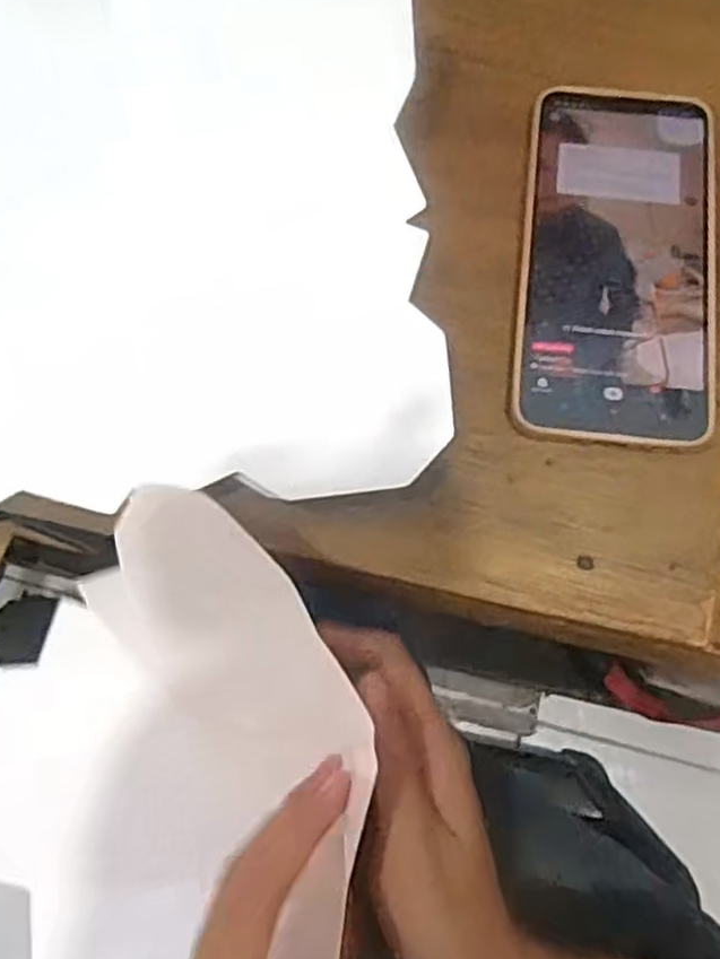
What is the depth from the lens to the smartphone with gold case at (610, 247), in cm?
34.6
